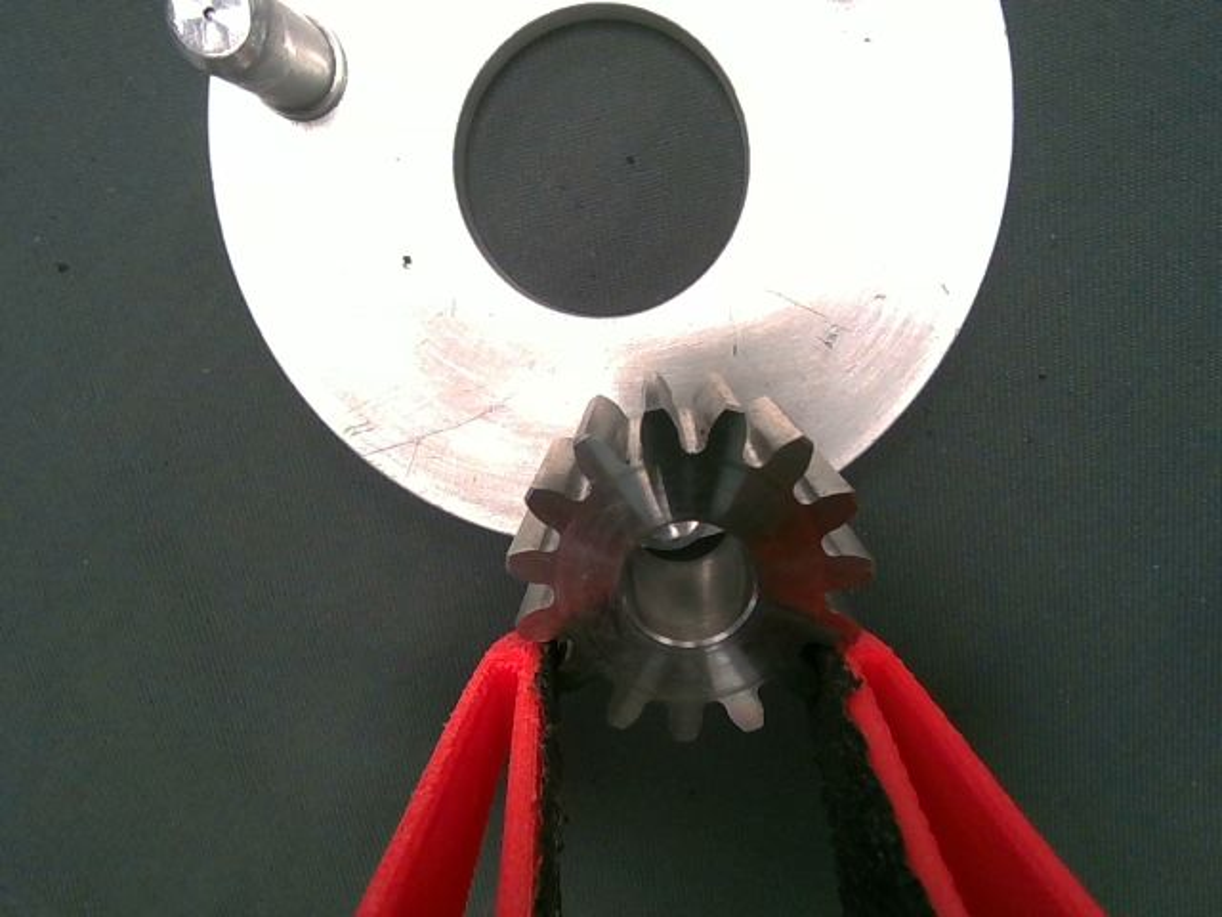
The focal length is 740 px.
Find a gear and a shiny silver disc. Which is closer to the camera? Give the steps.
Gear: pixel (642, 574), depth ≈ 9.0 cm
Shiny silver disc: pixel (837, 295), depth ≈ 13.2 cm
Depths: 9.0 < 13.2
Closer: gear
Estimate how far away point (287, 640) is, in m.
0.159
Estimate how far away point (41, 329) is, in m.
0.147
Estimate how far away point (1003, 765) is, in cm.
15.6
